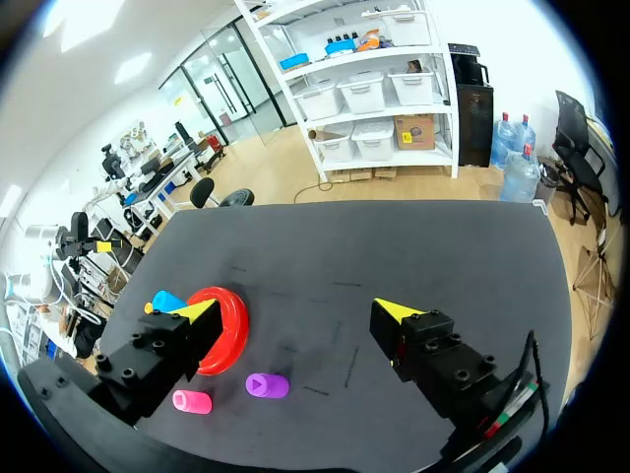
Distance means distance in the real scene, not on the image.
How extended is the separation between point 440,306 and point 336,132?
4.850 ft

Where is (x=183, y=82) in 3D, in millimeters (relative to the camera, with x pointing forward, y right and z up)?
(3146, -2639, 3267)

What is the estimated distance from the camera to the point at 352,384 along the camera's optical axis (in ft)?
0.631

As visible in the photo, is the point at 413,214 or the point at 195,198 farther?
the point at 195,198

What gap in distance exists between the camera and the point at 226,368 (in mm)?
259

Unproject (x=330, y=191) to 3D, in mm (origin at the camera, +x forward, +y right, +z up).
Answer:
(1685, 221, 318)

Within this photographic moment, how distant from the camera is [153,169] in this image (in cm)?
162.0

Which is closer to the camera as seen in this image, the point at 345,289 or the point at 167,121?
the point at 345,289

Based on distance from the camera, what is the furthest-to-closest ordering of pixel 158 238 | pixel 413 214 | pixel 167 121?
pixel 167 121 > pixel 158 238 > pixel 413 214

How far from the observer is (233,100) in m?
3.417

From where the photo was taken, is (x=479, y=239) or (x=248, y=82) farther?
(x=248, y=82)

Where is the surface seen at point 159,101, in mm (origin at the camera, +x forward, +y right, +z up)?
(3397, -3461, 3126)

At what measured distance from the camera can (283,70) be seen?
1.151 meters

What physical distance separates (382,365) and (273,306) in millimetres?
190

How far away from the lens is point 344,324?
0.836 ft

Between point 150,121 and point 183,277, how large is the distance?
511.1 centimetres

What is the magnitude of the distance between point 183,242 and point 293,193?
136.6 cm

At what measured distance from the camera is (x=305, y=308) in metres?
0.294

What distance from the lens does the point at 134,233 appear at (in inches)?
107.61

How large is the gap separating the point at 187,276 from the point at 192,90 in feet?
15.671

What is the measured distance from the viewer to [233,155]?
343.9cm

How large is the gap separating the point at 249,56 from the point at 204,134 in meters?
1.920

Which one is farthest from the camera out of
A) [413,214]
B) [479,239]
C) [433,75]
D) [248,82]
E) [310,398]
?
[248,82]
